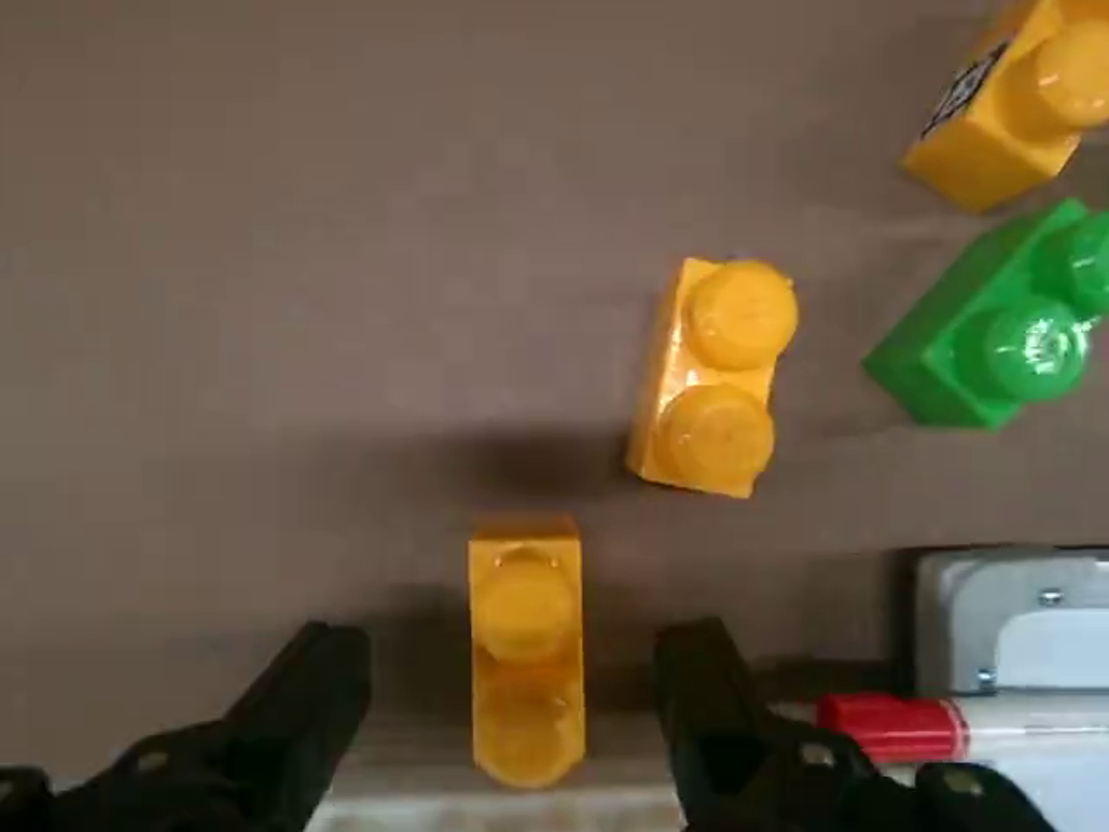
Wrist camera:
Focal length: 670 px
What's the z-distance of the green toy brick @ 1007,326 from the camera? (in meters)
0.170 metres
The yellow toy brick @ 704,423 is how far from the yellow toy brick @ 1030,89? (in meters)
0.125 metres
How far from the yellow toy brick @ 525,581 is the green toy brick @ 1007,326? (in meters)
0.139 metres
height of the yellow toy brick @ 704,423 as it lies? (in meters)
0.055 metres
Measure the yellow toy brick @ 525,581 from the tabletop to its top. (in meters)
0.054 metres
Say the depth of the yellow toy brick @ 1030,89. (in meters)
0.175 metres
